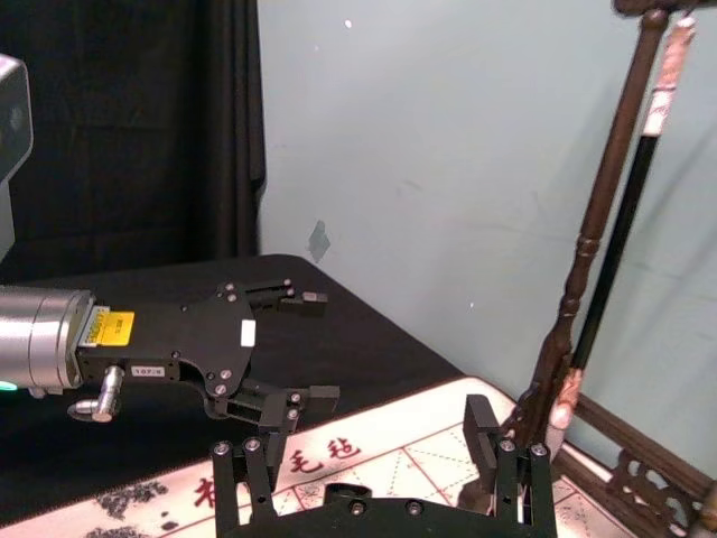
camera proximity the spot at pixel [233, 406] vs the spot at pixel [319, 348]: the spot at pixel [233, 406]
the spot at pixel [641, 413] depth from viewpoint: 0.349 m
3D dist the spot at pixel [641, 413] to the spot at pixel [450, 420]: 0.154 m
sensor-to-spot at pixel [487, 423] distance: 0.147 m
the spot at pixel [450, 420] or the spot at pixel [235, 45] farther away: the spot at pixel [235, 45]
